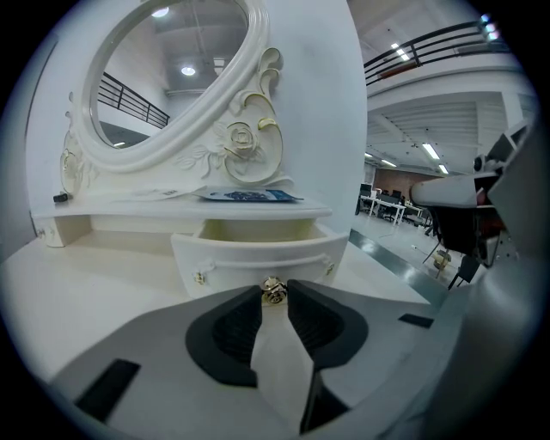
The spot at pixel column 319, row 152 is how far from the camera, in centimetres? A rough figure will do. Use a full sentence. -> Looking through the camera, the spot at pixel column 319, row 152 is about 32 centimetres away.
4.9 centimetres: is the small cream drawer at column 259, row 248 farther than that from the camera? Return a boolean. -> true
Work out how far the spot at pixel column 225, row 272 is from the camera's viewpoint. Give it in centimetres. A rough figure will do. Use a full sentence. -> The spot at pixel column 225, row 272 lies at roughly 10 centimetres from the camera.
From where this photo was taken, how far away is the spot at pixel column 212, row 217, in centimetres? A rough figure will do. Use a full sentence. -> Relative to the camera, the spot at pixel column 212, row 217 sits at a depth of 13 centimetres.
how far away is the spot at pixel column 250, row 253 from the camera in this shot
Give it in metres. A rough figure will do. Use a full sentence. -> The camera sees the spot at pixel column 250, row 253 at a depth of 0.10 metres.
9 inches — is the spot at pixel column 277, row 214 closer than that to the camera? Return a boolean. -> true
